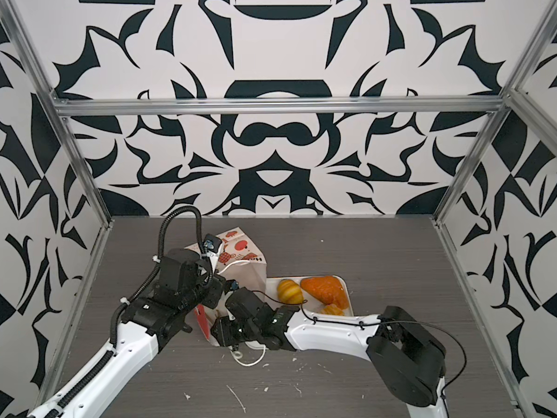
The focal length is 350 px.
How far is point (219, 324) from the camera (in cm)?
78.8
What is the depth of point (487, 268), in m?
1.036
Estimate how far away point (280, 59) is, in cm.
87.9
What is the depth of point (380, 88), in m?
0.935
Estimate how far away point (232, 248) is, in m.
0.952
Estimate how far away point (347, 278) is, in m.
1.061
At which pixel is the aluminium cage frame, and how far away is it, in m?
(511, 104), 0.902 m
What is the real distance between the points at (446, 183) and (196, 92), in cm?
83.9
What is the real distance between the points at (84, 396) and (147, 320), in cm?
14.2
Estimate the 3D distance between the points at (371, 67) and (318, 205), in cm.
47.1
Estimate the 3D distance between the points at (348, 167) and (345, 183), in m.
0.063
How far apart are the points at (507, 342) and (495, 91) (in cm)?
67.0
